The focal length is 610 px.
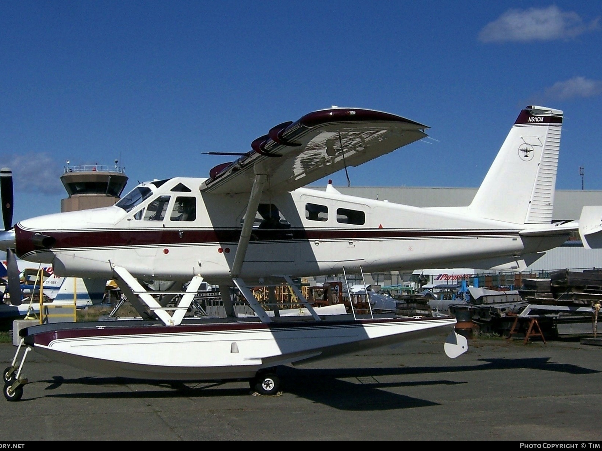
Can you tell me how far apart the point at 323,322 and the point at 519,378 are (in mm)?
3809

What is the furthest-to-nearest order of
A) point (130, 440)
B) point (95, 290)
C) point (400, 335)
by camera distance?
point (95, 290), point (400, 335), point (130, 440)

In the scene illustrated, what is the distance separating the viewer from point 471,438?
6327mm

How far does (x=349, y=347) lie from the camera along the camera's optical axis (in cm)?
954

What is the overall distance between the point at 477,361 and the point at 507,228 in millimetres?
3114

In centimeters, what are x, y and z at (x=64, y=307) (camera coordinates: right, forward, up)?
(-867, 2244, -300)

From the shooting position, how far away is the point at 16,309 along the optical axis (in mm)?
27243

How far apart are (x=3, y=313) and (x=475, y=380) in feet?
74.5

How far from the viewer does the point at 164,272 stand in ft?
32.8

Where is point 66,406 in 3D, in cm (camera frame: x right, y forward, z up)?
(-313, 816, -241)

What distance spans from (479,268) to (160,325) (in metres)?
6.11

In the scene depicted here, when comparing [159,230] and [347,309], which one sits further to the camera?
[347,309]

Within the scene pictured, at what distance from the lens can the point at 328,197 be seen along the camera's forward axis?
10.9 metres

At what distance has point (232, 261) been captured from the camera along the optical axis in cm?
1026

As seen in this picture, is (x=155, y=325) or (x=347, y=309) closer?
(x=155, y=325)

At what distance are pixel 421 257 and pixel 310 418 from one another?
15.2 feet

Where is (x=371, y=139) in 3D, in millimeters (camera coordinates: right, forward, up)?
(920, 8017, 1131)

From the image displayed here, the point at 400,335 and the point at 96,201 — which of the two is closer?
the point at 400,335

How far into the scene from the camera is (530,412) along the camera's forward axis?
7.77 m

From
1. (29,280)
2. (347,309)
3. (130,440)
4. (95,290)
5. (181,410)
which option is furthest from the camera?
(29,280)

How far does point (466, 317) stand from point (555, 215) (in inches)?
1722

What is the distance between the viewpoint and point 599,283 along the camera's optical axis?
15037 millimetres

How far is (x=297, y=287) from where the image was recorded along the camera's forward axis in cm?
1054
